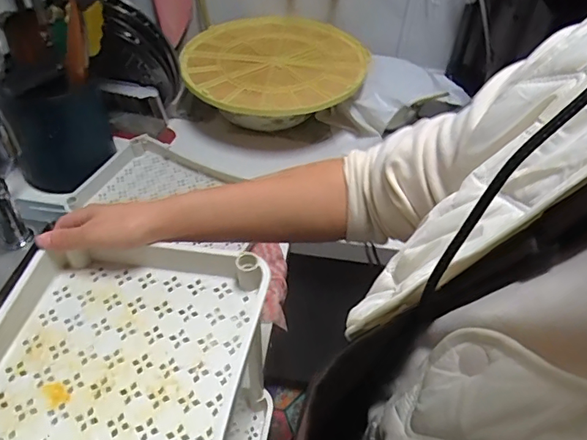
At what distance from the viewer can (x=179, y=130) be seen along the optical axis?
1.054 metres

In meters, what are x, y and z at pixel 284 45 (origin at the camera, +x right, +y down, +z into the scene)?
(-0.019, -0.387, 1.072)

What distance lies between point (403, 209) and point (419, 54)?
0.871 m

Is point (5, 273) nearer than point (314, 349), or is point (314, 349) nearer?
point (5, 273)

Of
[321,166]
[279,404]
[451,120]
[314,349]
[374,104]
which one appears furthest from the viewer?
[279,404]

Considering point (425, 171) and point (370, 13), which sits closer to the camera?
point (425, 171)

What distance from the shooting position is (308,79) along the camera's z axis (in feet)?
3.187

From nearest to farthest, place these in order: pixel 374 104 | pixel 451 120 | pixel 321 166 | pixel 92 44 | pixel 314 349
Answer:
pixel 451 120 → pixel 321 166 → pixel 92 44 → pixel 374 104 → pixel 314 349

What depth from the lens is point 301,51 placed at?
1053 mm

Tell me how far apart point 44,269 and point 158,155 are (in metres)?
0.521

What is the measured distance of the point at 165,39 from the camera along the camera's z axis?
98.8 cm

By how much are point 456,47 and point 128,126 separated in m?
0.766

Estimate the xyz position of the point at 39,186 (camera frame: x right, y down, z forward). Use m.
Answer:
(-0.497, -0.065, 0.944)

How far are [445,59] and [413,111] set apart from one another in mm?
217

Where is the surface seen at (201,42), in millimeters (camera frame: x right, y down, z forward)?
(-210, -403, 1095)

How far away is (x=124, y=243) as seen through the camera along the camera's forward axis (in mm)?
462

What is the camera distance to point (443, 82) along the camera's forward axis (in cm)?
116.2

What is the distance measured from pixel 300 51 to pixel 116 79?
1.281 ft

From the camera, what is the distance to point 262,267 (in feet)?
1.464

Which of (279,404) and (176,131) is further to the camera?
(279,404)

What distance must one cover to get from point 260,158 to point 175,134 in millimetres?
192

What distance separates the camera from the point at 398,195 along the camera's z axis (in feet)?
1.297

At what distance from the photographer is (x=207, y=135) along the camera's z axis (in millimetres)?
1068
